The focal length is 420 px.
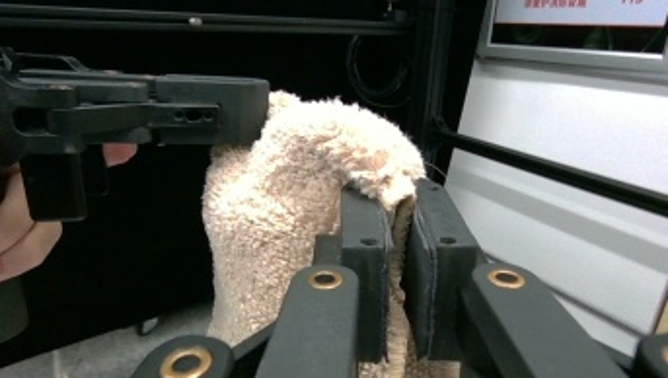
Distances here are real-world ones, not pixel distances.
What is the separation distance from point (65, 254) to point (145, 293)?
26.3 cm

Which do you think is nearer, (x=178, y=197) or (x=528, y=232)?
(x=178, y=197)

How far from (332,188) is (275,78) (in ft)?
3.751

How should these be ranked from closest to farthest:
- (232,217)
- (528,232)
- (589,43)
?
(232,217), (589,43), (528,232)

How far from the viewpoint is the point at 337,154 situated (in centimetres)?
10.8

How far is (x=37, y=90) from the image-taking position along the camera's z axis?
0.409ft

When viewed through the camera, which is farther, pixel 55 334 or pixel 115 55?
pixel 55 334

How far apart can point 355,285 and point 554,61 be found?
139.6cm

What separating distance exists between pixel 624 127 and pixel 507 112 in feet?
1.208

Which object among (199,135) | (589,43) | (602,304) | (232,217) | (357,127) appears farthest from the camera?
(602,304)

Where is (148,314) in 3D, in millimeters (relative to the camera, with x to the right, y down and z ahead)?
(-583, 397, 1358)

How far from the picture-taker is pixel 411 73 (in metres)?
1.380

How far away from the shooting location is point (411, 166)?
0.104 meters

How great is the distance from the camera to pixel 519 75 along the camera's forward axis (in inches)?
53.23

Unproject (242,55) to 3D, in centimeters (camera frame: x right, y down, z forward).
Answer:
(-24.2, -35.5, 113.0)

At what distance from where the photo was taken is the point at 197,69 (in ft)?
3.560

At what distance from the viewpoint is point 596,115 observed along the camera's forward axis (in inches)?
46.30

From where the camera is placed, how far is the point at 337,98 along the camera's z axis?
1.336 meters

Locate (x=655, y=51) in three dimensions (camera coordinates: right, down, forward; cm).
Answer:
(81.5, -34.9, 102.8)

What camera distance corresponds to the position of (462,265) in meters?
0.076

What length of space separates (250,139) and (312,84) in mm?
1149

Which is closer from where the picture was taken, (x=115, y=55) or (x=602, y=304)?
(x=115, y=55)

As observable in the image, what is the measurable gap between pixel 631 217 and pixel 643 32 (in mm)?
495
